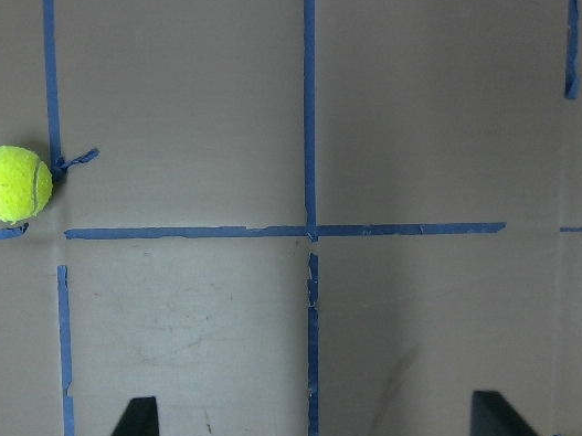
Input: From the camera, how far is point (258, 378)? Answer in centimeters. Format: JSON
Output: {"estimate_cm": 49.9}
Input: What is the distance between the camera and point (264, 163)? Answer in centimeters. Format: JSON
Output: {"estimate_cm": 48.2}
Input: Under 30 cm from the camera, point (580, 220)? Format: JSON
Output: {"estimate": false}
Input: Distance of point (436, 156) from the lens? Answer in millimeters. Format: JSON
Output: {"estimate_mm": 487}
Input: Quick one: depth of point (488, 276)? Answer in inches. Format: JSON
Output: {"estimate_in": 19.6}
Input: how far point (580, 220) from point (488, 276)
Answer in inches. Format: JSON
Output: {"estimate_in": 4.0}
